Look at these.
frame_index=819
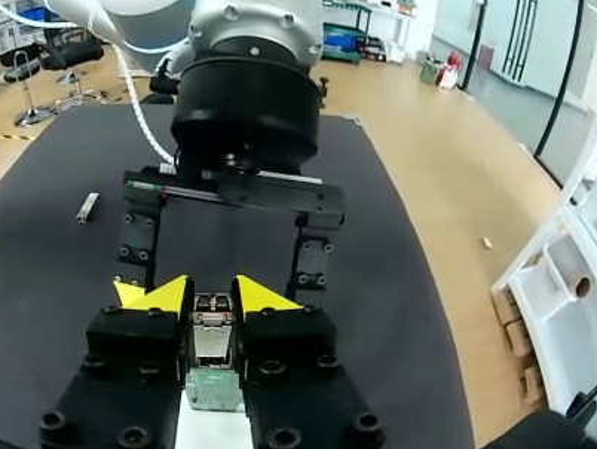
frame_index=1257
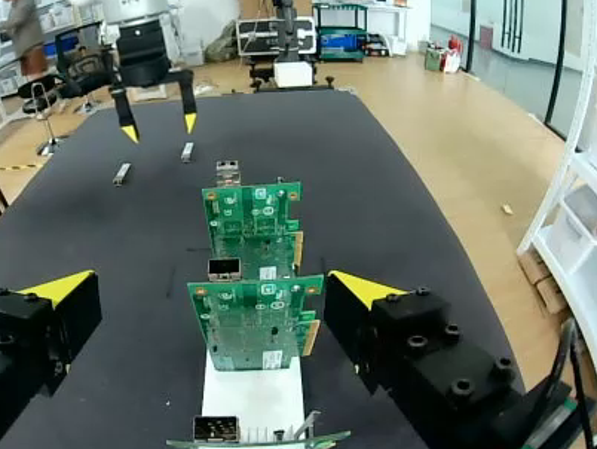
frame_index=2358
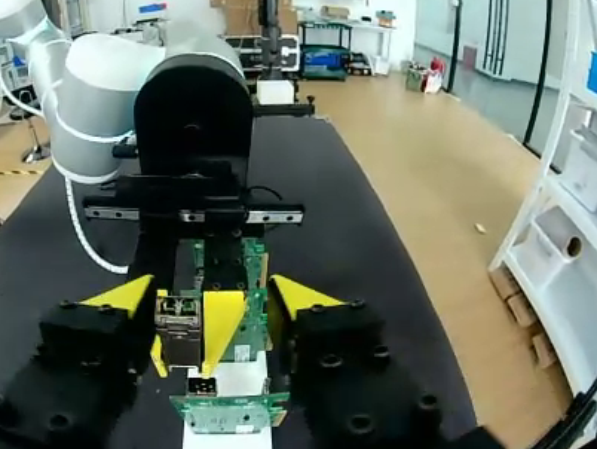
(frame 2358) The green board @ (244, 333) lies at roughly 0.24 m from the camera.
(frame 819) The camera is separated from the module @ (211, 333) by 0.11 m.
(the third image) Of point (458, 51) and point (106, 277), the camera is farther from point (458, 51).
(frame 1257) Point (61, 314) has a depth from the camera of 0.07 m.
